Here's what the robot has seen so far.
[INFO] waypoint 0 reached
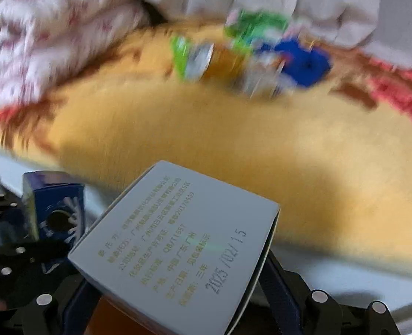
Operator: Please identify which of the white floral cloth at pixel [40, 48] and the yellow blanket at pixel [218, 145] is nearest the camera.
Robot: The yellow blanket
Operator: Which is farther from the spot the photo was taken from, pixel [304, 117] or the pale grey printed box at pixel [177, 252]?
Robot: Pixel [304, 117]
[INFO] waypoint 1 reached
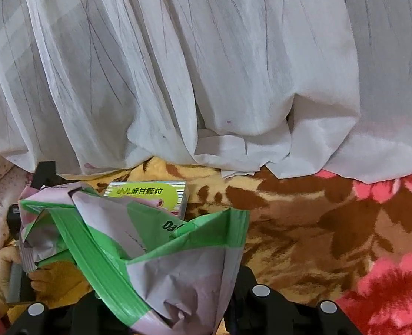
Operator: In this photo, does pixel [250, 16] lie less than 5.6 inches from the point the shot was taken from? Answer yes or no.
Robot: No
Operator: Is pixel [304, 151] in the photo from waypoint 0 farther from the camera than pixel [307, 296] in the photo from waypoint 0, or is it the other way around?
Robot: Pixel [304, 151] in the photo from waypoint 0
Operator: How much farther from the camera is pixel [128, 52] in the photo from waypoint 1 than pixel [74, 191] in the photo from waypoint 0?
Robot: 5.3 inches
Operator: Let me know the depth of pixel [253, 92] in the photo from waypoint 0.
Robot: 10.5 inches
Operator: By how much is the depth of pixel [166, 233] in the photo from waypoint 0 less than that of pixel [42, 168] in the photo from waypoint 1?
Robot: 8.3 inches
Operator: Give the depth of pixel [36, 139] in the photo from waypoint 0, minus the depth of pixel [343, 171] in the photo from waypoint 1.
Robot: -1.9 inches
